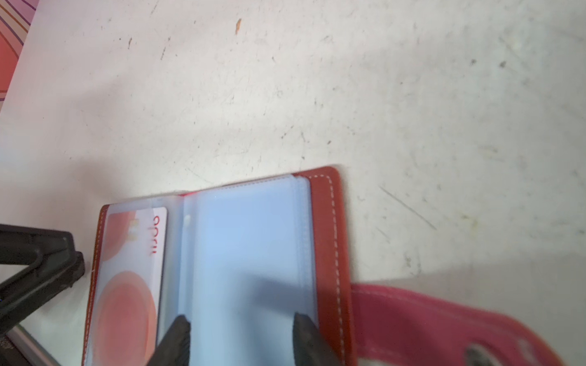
camera range to pixel (134, 228)	6 inches
nearest to cam (pixel (370, 281)|pixel (202, 259))	Pixel (370, 281)
closest to lens, pixel (169, 57) or pixel (91, 336)	Pixel (91, 336)
